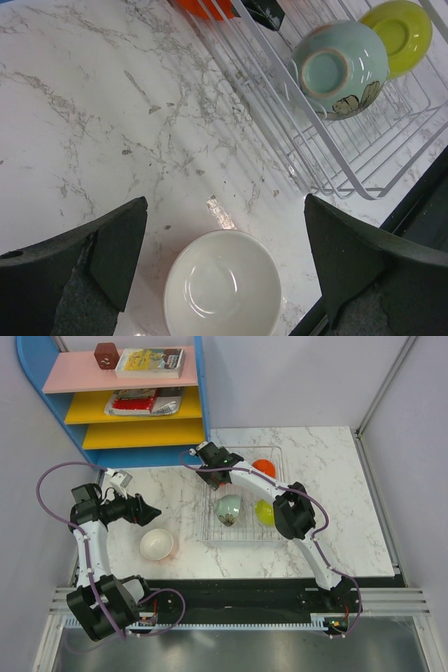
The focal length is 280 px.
Guess how far the white bowl at x=222, y=286 is from the lens. (in inches) Digits only.
12.0
